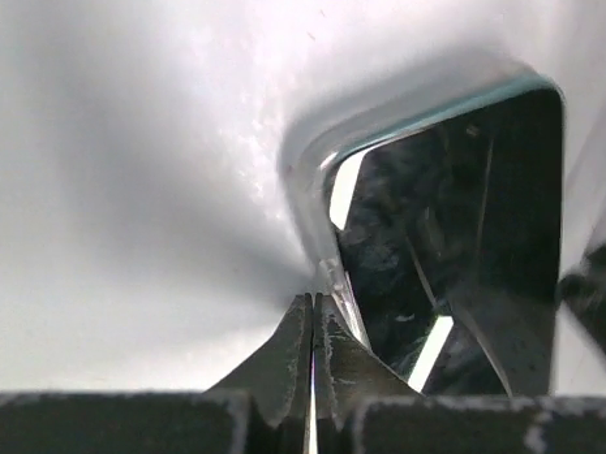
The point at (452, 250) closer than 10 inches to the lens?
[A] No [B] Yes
B
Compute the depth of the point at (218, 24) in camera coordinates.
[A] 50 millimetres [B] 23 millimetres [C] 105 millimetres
C
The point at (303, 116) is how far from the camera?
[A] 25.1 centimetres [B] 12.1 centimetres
B
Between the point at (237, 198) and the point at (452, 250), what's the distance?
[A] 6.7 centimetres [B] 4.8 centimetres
A
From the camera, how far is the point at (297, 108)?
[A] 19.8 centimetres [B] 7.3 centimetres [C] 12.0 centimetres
C
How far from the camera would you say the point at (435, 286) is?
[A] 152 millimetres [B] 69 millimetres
A
